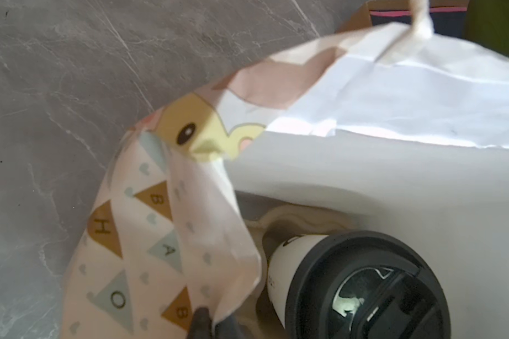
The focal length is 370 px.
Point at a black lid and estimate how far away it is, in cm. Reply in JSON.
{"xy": [369, 332], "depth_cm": 19.6}
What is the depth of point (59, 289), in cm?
27.8
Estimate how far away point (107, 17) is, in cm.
35.8
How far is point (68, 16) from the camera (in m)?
0.348
